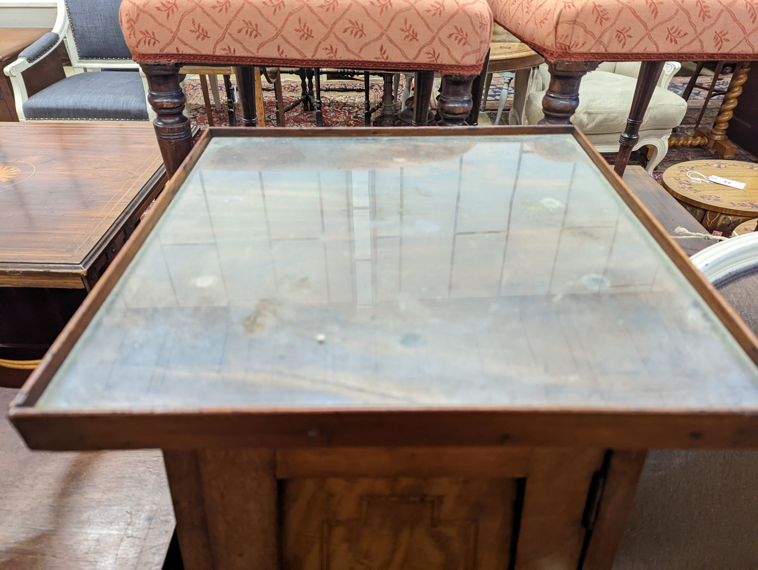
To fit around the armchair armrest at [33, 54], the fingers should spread 0.06 m.
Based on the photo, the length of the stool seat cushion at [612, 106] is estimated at 0.57 m.
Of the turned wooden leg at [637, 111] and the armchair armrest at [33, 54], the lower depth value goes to the turned wooden leg.
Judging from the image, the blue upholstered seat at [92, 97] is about 0.42 m long.
